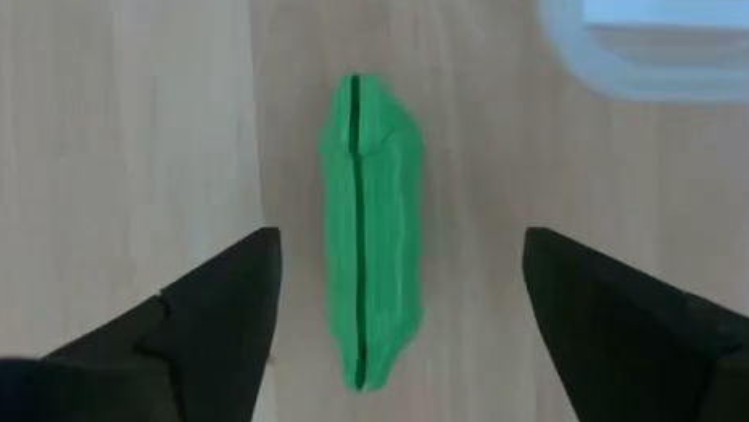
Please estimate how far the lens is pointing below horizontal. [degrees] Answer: 82
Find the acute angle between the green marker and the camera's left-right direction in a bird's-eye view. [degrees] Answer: 90
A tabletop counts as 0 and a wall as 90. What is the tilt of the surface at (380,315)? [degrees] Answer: 5
